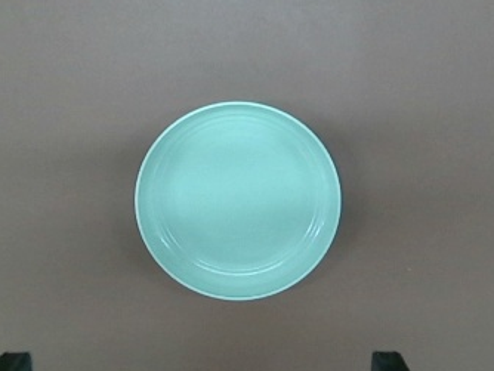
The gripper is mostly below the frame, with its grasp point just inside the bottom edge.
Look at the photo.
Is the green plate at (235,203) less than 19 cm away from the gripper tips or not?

no

